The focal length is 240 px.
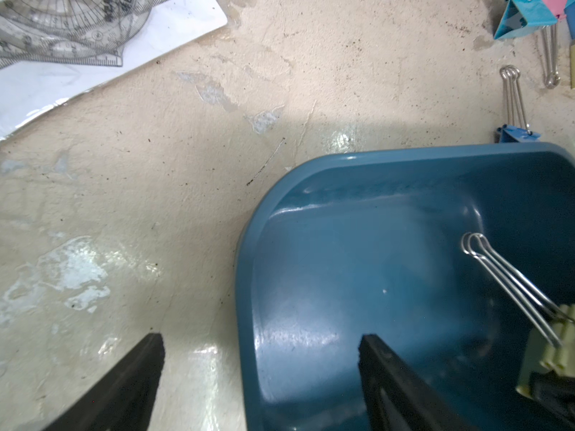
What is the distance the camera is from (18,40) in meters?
0.105

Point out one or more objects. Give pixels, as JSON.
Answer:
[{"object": "yellow binder clip", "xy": [554, 354]}]

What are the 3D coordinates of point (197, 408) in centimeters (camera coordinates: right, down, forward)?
(-5.0, 10.0, 13.1)

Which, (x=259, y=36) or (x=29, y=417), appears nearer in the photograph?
(x=29, y=417)

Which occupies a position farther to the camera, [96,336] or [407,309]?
[407,309]

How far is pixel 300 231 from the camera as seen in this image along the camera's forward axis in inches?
6.24

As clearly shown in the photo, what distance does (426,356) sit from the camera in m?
0.187

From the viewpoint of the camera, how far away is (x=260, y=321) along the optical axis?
0.144 m

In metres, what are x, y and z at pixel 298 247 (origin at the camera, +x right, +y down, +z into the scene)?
(0.006, 0.019, 0.157)

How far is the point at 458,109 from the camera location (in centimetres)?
22.3

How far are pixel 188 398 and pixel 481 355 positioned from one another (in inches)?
8.56

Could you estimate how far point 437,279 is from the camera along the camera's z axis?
19.7 centimetres

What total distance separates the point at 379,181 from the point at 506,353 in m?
0.169

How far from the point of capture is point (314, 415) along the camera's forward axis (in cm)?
15.0

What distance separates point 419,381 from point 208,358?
4.33 inches

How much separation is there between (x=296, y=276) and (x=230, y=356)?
5.8 centimetres

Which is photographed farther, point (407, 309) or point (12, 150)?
point (407, 309)

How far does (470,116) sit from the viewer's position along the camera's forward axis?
0.748 ft
